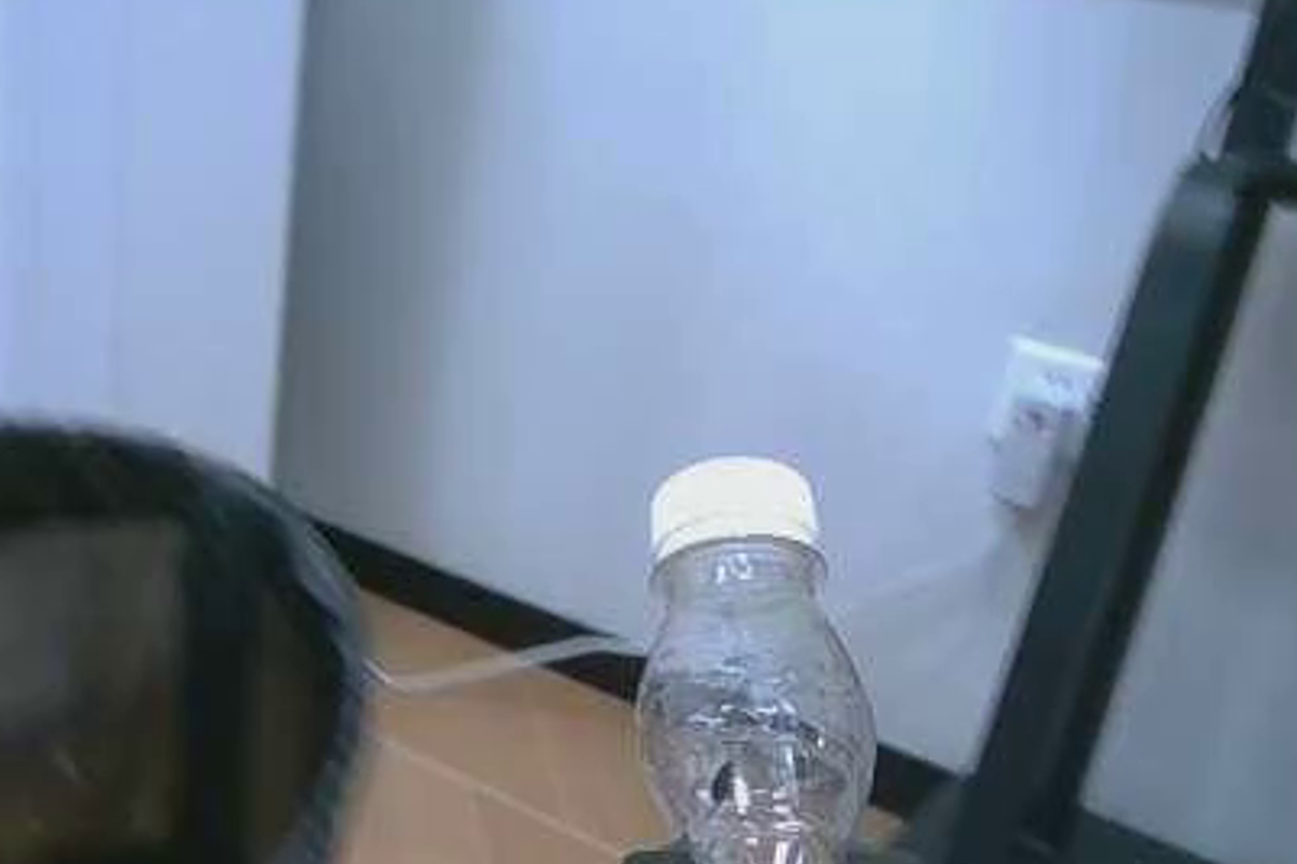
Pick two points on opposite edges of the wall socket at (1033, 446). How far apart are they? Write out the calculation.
Real span ≈ 12.9 cm
Opposite edges: (1017, 507), (1060, 348)
Apparent span = √((1060 - 1017)² + (507 - 348)²) = 165 px
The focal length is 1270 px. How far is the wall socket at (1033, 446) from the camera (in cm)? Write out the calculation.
Depth = focal length · real span / apparent span = 1270 · 12.9 / 165 = 99.3 cm
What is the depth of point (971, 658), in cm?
109.2
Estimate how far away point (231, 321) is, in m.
0.986
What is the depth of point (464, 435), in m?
1.298
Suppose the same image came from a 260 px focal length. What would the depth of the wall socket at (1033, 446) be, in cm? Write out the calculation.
Depth = focal length · real span / apparent span = 260 · 12.9 / 165 = 20.3 cm
